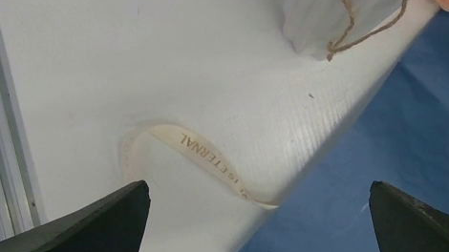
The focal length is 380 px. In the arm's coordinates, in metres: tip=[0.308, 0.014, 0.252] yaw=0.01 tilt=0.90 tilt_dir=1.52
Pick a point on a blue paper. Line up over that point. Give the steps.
Blue paper: pixel (447, 132)
Going straight down, the gripper lands at: (244, 165)
Error right in the image ≈ 0.213 m
Error up in the image ≈ 0.036 m
Image right, in the arm's axes = (cos(yaw), sin(yaw)) = (cos(0.01), sin(0.01)) = (1.000, 0.010)
Image up, in the arm's axes = (-sin(yaw), cos(yaw)) = (-0.010, 1.000)
Move = error right × image right + error up × image up = 0.213 × (1.000, 0.010) + 0.036 × (-0.010, 1.000) = (0.213, 0.038) m
Goal = tip + move = (0.308, 0.014) + (0.213, 0.038) = (0.521, 0.052) m
Length of the move = √(0.213² + 0.038²) = 0.216 m
Already lined up (within 0.02 m)? 0.216 ≥ 0.02, so no
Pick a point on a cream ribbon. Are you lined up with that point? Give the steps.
Cream ribbon: pixel (188, 143)
Going straight down, the gripper lands at: (244, 165)
Error right in the image ≈ -0.056 m
Error up in the image ≈ 0.023 m
Image right, in the arm's axes = (cos(yaw), sin(yaw)) = (cos(0.01), sin(0.01)) = (1.000, 0.010)
Image up, in the arm's axes = (-sin(yaw), cos(yaw)) = (-0.010, 1.000)
Move = error right × image right + error up × image up = -0.056 × (1.000, 0.010) + 0.023 × (-0.010, 1.000) = (-0.056, 0.022) m
Goal = tip + move = (0.308, 0.014) + (-0.056, 0.022) = (0.252, 0.036) m
Length of the move = √((-0.056)² + 0.022²) = 0.060 m
Lined up (within 0.02 m)? 0.060 ≥ 0.02, so no
